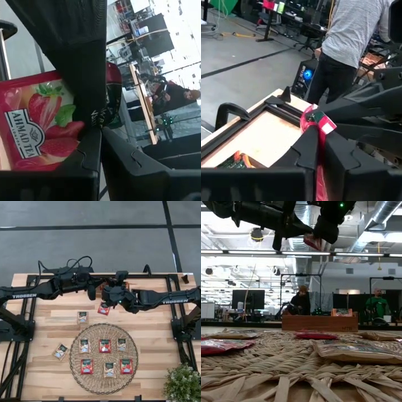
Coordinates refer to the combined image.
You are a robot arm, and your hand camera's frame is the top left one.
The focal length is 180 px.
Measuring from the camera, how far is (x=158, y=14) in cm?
331.9

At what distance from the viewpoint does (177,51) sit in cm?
335.1

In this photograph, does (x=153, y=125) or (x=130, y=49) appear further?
(x=130, y=49)

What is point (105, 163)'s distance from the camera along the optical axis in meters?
0.090

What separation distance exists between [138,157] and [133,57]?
11.505 feet

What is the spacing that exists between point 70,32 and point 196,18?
151.20 inches

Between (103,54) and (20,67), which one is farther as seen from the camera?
(20,67)

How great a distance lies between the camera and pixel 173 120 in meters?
3.333

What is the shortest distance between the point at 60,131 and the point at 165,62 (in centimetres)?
350.1

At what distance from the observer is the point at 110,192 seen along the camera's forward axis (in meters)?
0.082

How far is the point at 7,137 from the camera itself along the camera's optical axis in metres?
0.101

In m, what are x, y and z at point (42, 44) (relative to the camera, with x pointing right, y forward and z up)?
(-0.027, 0.083, 0.026)

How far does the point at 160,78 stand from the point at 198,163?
5.513 feet

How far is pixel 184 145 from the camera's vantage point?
3.492 m

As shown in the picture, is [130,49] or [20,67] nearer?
[20,67]

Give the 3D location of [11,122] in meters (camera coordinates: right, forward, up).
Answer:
(-0.051, 0.099, -0.012)

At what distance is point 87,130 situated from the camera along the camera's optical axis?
4.15 inches
